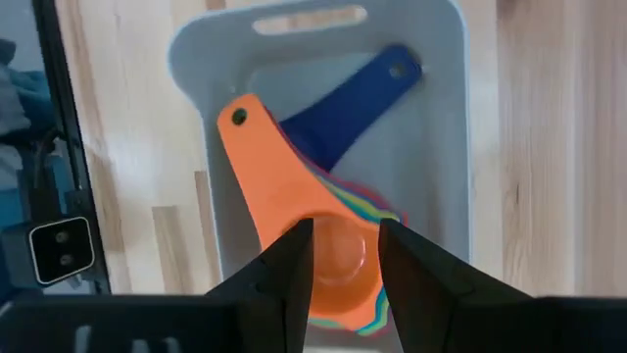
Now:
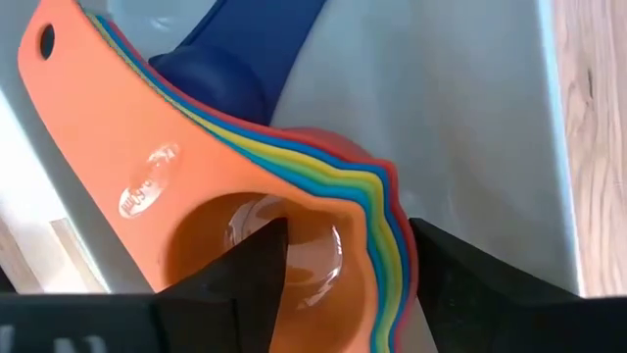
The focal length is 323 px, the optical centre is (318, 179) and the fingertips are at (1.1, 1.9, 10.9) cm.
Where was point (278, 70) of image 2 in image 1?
[344, 145]
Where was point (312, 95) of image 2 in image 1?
[359, 164]
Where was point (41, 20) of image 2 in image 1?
[238, 105]
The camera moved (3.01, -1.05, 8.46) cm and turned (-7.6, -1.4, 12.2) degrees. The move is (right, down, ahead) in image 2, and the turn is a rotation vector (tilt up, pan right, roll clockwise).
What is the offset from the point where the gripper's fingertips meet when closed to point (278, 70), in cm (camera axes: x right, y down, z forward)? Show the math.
Same point in image 1: (344, 145)
Lens distortion: small
Corrected for the turn = (344, 145) rotated by (7.6, 1.4, -12.2) degrees = (340, 95)
Parallax in x = 340 - 278 = 62 px
Pixels from centre = 340 - 318 = 22 px
Depth = (focal length * move right - pixels from centre * move ahead) / parallax = (323 * 3.01 - 22 * 8.46) / 62 = (972.23 - 186.12) / 62 = 786.11 / 62 = 12.7 cm
Right of the camera = (x - centre x) * depth / focal length = (278 - 318) * 12.7 / 323 = -1.6 cm
Down from the camera = (y - centre y) * depth / focal length = (70 - 179) * 12.7 / 323 = -4.3 cm
From the fingertips = (right, down, depth) - fingertips = (-1.6, -4.3, 12.7) - (1.1, 1.9, 10.9) = (-2.7, -6.2, 1.8) cm
Is that point where the fingertips would close? no
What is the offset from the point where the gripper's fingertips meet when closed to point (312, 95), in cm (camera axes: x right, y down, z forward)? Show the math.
Same point in image 1: (359, 164)
Lens distortion: small
Corrected for the turn = (359, 164) rotated by (7.6, 1.4, -12.2) degrees = (359, 111)
Parallax in x = 359 - 312 = 47 px
Pixels from centre = 359 - 318 = 41 px
Depth = (focal length * move right - pixels from centre * move ahead) / parallax = (323 * 3.01 - 41 * 8.46) / 47 = (972.23 - 346.86) / 47 = 625.37 / 47 = 13.3 cm
Right of the camera = (x - centre x) * depth / focal length = (312 - 318) * 13.3 / 323 = -0.2 cm
Down from the camera = (y - centre y) * depth / focal length = (95 - 179) * 13.3 / 323 = -3.5 cm
From the fingertips = (right, down, depth) - fingertips = (-0.2, -3.5, 13.3) - (1.1, 1.9, 10.9) = (-1.3, -5.4, 2.4) cm
Is that point where the fingertips would close? no
